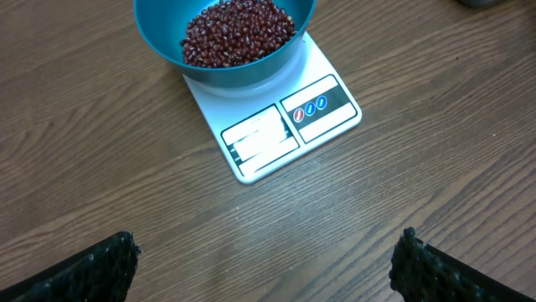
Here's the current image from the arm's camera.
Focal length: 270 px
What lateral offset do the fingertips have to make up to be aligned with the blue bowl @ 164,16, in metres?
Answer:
left 0.109
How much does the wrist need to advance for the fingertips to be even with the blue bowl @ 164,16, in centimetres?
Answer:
24.3
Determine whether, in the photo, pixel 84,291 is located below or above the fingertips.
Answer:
below
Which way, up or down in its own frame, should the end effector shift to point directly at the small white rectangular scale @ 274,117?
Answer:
down
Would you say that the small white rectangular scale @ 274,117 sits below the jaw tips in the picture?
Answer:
no
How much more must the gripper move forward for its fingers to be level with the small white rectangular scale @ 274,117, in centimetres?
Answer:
20.8
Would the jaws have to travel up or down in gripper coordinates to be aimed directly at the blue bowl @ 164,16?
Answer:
up
